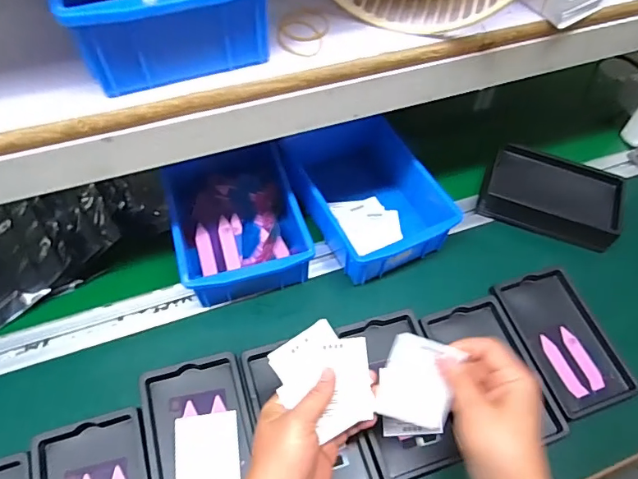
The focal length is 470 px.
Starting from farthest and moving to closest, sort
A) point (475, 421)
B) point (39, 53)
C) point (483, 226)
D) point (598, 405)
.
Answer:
point (483, 226) > point (598, 405) > point (39, 53) > point (475, 421)

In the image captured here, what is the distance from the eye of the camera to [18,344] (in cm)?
47.8

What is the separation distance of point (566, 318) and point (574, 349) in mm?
37

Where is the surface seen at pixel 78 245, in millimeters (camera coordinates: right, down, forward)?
(-250, 9, 500)

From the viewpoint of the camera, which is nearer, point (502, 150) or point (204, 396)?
point (204, 396)

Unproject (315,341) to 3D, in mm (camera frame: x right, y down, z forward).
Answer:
(-2, 85, 376)

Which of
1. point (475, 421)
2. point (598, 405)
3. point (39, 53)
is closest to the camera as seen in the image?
point (475, 421)

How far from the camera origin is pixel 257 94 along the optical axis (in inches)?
14.42

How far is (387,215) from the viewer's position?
560 millimetres

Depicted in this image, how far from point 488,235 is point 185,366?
38.4 cm

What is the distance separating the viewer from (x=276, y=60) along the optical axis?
372 mm

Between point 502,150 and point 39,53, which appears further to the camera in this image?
point 502,150

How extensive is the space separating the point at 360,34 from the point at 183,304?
0.316 m

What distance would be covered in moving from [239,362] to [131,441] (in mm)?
118

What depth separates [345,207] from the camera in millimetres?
566

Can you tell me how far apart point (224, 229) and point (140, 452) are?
0.234 meters

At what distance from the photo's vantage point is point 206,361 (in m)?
0.452

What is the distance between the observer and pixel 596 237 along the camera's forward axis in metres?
0.538

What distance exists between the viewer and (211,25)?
0.326m

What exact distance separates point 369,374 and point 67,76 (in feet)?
1.128

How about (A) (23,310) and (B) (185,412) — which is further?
(A) (23,310)

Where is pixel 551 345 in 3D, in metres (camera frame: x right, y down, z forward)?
(0.251, 0.116, 0.482)

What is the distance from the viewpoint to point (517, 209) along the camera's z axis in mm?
565
